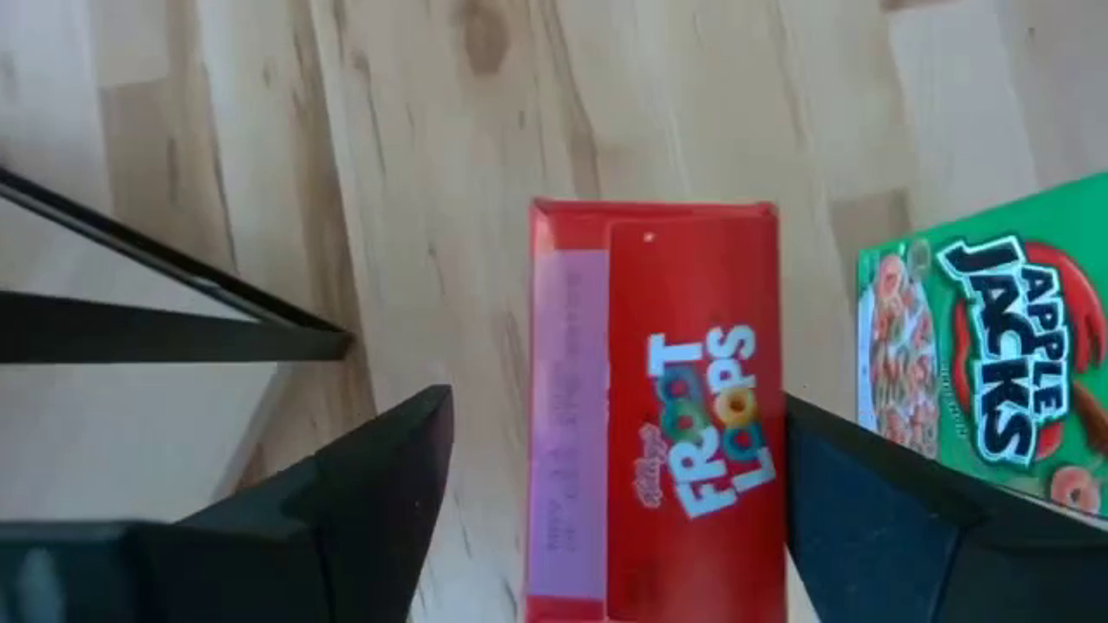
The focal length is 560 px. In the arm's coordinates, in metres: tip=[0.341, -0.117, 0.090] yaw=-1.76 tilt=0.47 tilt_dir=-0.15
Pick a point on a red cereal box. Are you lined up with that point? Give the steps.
Red cereal box: pixel (655, 513)
Where the gripper would land: (609, 415)
Gap right in the picture ≈ 0.006 m
Gap up in the picture ≈ -0.013 m
Picture right, in the arm's axes = (cos(yaw), sin(yaw)) = (cos(-1.76), sin(-1.76)) = (-0.188, -0.982)
Picture up, in the arm's axes = (-sin(yaw), cos(yaw)) = (0.982, -0.188)
Move = gap right · picture right + gap up · picture up = 0.006 · (-0.188, -0.982) + (-0.013) · (0.982, -0.188) = (-0.014, -0.003) m
Goal = tip + move = (0.341, -0.117) + (-0.014, -0.003) = (0.327, -0.120) m
Distance to move = √((-0.014)² + (-0.003)²) = 0.014 m
Lined up (within 0.02 m)? 0.014 < 0.02, so yes
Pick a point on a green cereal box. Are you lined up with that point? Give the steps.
Green cereal box: pixel (982, 326)
Where the gripper would land: (609, 415)
Gap right in the picture ≈ 0.101 m
Gap up in the picture ≈ 0.020 m
Picture right, in the arm's axes = (cos(yaw), sin(yaw)) = (cos(-1.76), sin(-1.76)) = (-0.188, -0.982)
Picture up, in the arm's axes = (-sin(yaw), cos(yaw)) = (0.982, -0.188)
Move = gap right · picture right + gap up · picture up = 0.101 · (-0.188, -0.982) + 0.020 · (0.982, -0.188) = (0.001, -0.103) m
Goal = tip + move = (0.341, -0.117) + (0.001, -0.103) = (0.342, -0.220) m
Distance to move = √(0.001² + (-0.103)²) = 0.103 m
Lined up (within 0.02 m)? 0.103 ≥ 0.02, so no
